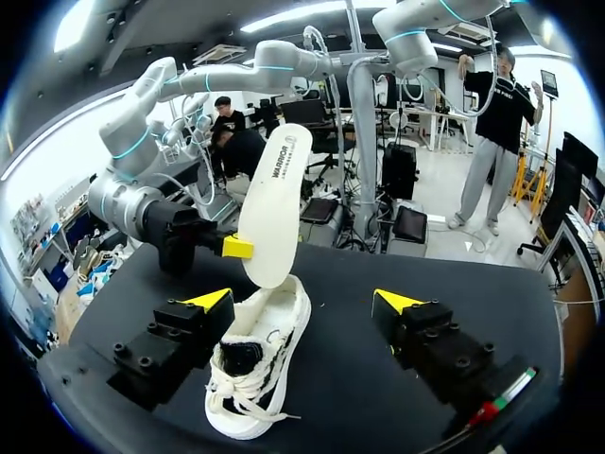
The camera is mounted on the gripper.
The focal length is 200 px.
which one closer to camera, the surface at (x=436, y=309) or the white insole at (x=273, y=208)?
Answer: surface at (x=436, y=309)
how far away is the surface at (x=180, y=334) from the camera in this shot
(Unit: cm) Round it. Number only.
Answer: 6
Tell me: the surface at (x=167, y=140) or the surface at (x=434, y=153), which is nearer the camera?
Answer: surface at (x=167, y=140)
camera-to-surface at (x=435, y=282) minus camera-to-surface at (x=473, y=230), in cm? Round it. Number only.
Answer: -108
